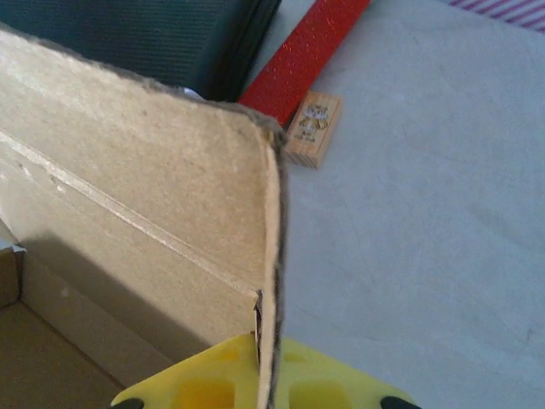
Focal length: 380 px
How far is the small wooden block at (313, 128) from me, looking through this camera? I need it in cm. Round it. It's about 28 cm away.
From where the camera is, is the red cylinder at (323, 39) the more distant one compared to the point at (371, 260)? Yes.
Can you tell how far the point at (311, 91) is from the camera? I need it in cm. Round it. That's 30 cm.
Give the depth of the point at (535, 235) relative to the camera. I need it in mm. The depth is 239 mm.
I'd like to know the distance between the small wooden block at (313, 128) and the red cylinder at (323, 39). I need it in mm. Just about 78 mm.
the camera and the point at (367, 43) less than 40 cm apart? Yes.
